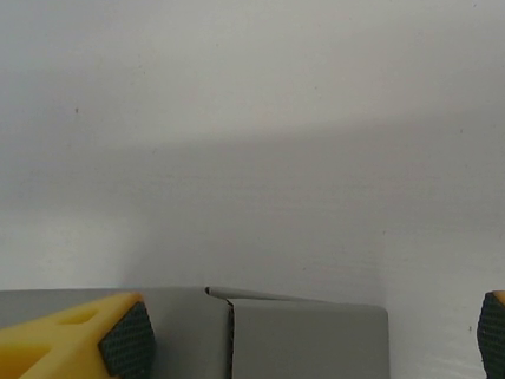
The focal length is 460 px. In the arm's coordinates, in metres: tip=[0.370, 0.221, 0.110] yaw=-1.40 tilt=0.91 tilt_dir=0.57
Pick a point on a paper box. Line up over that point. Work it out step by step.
Paper box: pixel (300, 361)
Where the gripper would land: (429, 314)
Offset right in the picture ≈ -0.015 m
Offset up in the picture ≈ -0.011 m
Picture right, in the arm's axes = (cos(yaw), sin(yaw)) = (cos(-1.40), sin(-1.40)) = (0.170, -0.985)
Picture up, in the arm's axes = (-sin(yaw), cos(yaw)) = (0.985, 0.170)
Move = offset right · picture right + offset up · picture up = -0.015 · (0.170, -0.985) + (-0.011) · (0.985, 0.170) = (-0.013, 0.013) m
Goal = tip + move = (0.370, 0.221) + (-0.013, 0.013) = (0.357, 0.234) m
Distance to move = √((-0.013)² + 0.013²) = 0.018 m
Lined up before moving (within 0.02 m)? 0.018 < 0.02, so yes
